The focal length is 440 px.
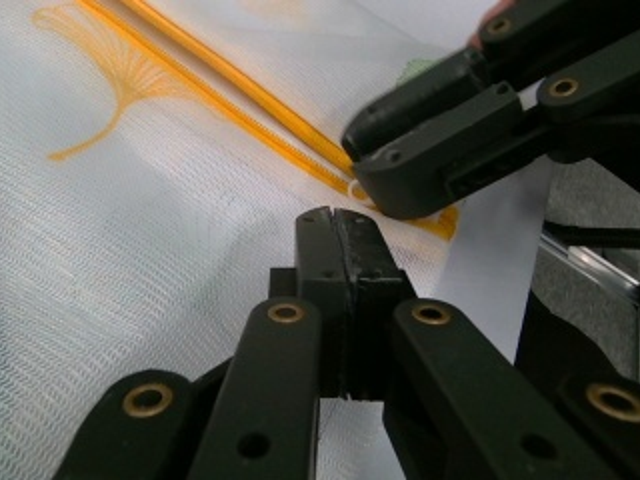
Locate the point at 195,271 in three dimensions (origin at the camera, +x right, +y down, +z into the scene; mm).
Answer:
(-29, 7, 99)

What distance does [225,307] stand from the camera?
0.323 feet

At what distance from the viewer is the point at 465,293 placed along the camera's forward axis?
0.127 metres

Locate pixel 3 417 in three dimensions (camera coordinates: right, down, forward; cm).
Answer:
(-5.6, 3.1, 7.2)

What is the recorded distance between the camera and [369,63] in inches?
6.30

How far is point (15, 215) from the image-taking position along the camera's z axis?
8.9 cm

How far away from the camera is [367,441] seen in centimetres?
9.8

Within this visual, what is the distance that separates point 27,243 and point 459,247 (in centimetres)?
11.4

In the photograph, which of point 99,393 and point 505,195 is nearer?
point 99,393

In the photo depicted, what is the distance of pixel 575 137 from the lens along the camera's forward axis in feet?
0.317

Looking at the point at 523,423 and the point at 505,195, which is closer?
the point at 523,423

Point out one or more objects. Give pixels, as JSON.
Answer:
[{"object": "small zipper pull ring", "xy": [359, 191]}]

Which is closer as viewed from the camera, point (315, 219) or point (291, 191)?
point (315, 219)

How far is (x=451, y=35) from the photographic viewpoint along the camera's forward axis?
0.610 feet

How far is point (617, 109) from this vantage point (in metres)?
0.094

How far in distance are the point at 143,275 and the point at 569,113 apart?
9.7 cm

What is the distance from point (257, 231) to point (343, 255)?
40mm
